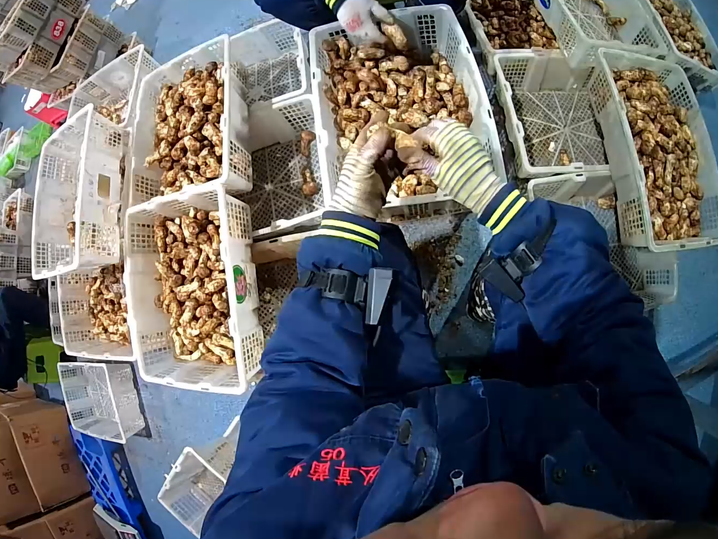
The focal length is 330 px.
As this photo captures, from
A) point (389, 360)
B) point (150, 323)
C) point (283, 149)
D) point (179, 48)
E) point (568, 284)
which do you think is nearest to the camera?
point (568, 284)

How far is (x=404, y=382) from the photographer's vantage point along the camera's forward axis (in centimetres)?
45.9

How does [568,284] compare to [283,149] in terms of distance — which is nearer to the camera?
[568,284]

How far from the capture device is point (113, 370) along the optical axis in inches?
42.37

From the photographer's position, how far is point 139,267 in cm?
75.7

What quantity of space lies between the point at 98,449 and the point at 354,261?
1.708 metres

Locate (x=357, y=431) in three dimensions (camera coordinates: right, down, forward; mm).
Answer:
(2, 140, 262)

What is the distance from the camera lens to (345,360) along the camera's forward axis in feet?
1.210

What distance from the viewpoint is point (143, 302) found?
77.2cm

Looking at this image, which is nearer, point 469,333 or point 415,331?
point 415,331

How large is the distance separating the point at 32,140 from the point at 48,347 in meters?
1.684

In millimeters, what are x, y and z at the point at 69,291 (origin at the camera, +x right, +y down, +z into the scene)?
(-1078, 104, 887)

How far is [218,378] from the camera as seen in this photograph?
732 millimetres

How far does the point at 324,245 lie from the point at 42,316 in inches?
74.86

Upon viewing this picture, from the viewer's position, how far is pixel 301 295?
1.264ft

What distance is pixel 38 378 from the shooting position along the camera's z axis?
3.306ft

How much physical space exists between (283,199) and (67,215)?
775mm

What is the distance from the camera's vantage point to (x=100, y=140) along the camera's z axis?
66.3 centimetres

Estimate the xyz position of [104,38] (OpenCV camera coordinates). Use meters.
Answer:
(-1.173, -1.097, 0.919)

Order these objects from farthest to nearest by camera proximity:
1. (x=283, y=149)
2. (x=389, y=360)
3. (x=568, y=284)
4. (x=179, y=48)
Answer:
(x=179, y=48) → (x=283, y=149) → (x=389, y=360) → (x=568, y=284)

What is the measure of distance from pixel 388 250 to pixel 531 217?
20.1 centimetres

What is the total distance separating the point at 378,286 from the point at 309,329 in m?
0.093
